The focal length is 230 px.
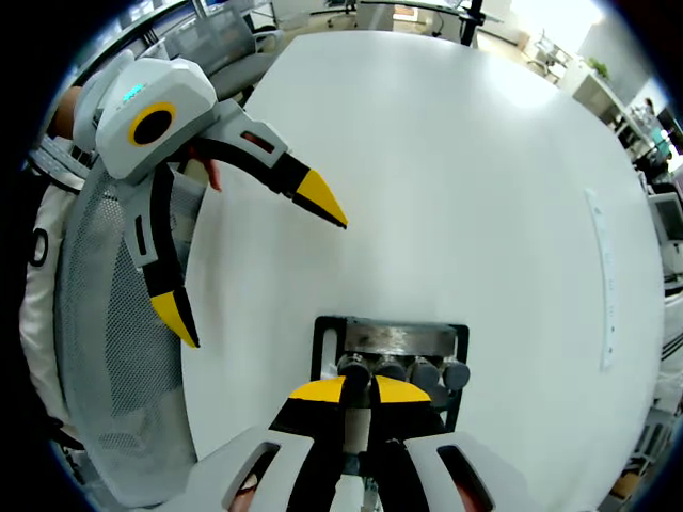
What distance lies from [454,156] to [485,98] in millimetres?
192

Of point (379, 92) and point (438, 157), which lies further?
point (379, 92)

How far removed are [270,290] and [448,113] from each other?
324 millimetres

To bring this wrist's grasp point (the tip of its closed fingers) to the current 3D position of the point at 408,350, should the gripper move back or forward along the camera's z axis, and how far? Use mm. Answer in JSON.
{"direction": "forward", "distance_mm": 22}

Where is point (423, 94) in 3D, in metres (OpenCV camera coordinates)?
(0.106, -0.265, 0.251)

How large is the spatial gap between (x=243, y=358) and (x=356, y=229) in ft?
0.552

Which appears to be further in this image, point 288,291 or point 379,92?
point 379,92

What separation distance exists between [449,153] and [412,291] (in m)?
0.174

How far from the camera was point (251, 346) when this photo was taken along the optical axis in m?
0.194

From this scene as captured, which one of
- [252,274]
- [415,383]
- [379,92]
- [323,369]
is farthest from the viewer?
[379,92]

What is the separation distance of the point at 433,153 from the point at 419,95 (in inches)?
4.93

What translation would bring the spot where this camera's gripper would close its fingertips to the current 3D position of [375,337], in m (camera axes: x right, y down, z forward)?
(0.011, -0.016, 0.025)

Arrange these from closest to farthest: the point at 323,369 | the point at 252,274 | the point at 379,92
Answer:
the point at 323,369 → the point at 252,274 → the point at 379,92

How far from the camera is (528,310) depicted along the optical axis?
189 millimetres

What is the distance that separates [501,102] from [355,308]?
1.396ft

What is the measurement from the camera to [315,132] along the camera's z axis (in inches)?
9.40

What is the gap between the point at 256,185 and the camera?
22.7 cm

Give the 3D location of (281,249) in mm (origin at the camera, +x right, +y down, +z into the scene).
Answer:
(-69, -21, 211)

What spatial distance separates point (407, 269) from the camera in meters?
0.203

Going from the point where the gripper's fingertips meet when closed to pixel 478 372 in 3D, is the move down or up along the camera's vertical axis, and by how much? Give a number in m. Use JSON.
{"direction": "down", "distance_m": 0.038}

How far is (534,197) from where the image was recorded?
0.214 metres

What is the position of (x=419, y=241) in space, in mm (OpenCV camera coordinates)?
(64, -28, 207)

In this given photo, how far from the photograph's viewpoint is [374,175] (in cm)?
22.3

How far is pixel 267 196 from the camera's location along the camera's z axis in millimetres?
223

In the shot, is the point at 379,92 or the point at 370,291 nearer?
the point at 370,291

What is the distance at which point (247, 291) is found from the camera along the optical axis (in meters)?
0.204

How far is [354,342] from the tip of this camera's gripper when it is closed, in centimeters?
2.7
